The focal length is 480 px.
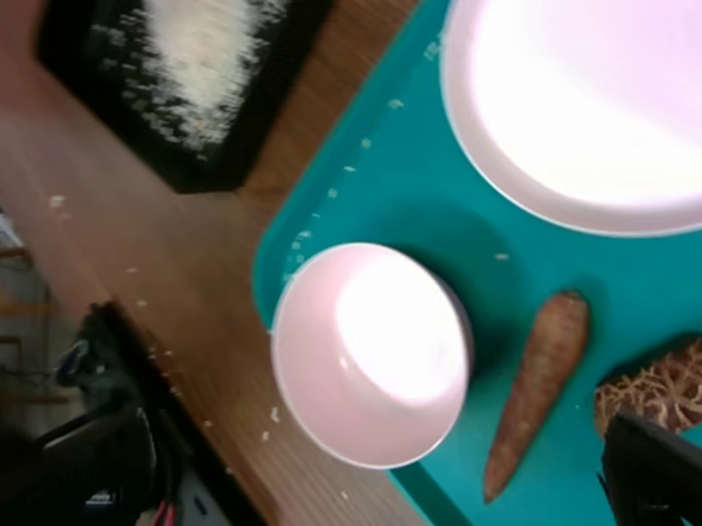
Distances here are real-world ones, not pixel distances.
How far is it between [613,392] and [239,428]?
26.7cm

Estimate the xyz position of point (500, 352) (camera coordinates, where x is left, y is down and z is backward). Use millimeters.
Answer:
(-83, 50, -259)

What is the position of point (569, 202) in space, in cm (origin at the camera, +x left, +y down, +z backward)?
(-11.2, -3.1, -23.7)

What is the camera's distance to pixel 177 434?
0.370 meters

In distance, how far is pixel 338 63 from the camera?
31.9cm

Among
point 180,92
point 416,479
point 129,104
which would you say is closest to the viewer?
point 416,479

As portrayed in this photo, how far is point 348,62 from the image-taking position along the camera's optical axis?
314 mm

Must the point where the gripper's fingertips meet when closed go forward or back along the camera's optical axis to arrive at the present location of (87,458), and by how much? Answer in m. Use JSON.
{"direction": "back", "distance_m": 0.018}

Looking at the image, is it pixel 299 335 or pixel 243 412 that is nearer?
pixel 299 335

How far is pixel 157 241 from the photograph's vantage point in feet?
1.378

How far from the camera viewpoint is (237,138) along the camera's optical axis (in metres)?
0.335

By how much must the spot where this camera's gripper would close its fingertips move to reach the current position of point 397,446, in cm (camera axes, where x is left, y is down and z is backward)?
(-2.0, 6.4, -15.8)

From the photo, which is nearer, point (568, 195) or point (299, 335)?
point (568, 195)

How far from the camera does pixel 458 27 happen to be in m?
0.258

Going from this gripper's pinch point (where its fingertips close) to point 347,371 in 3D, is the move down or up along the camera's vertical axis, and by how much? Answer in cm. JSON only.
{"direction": "down", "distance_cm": 3.3}

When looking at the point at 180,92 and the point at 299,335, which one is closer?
the point at 299,335

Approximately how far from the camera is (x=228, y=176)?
1.149 feet

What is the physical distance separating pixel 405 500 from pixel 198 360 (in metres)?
0.199

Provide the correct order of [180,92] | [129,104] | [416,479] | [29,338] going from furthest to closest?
1. [29,338]
2. [129,104]
3. [180,92]
4. [416,479]

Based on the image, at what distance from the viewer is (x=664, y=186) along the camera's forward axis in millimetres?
215

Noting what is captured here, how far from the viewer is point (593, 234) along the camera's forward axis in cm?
23.4

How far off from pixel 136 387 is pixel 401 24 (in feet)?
1.103

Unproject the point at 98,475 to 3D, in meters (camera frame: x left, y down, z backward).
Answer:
(0.041, 0.035, -0.080)

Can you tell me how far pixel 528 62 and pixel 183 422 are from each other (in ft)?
1.183

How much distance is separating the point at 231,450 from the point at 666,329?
12.18 inches

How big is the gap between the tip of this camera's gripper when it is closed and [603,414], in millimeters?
171
